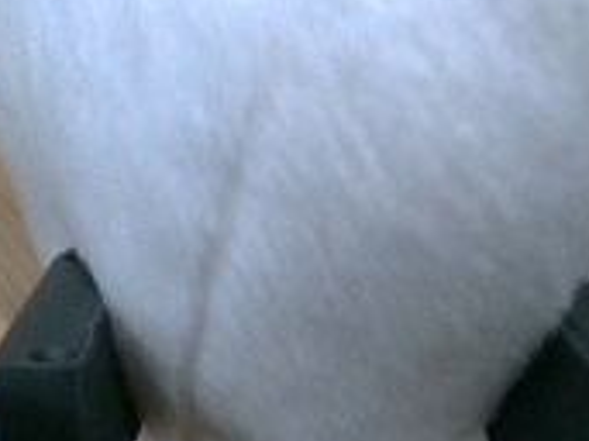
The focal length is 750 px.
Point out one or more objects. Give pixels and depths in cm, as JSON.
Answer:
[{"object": "white rump", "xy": [325, 146], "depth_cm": 7.5}]

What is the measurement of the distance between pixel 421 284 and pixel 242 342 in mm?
27

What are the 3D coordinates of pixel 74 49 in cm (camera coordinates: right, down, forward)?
(-2.6, -2.0, 8.7)

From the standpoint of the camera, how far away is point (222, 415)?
3.11 inches

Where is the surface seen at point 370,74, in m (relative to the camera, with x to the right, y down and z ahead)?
(0.007, -0.014, 0.071)

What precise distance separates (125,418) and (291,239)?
0.098 feet

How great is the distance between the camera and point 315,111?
7.4 centimetres

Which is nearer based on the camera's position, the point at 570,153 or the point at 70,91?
the point at 570,153

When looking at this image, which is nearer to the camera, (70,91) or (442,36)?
(442,36)

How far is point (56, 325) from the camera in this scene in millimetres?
76

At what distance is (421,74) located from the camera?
0.07 m

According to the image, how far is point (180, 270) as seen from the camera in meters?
0.09

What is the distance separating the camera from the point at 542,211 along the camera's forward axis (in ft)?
0.22

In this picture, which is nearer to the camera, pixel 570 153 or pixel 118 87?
pixel 570 153

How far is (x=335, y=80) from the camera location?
72 millimetres

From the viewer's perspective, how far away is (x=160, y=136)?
8.2 cm

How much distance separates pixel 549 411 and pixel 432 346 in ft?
0.05

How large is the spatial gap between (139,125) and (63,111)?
0.50 inches
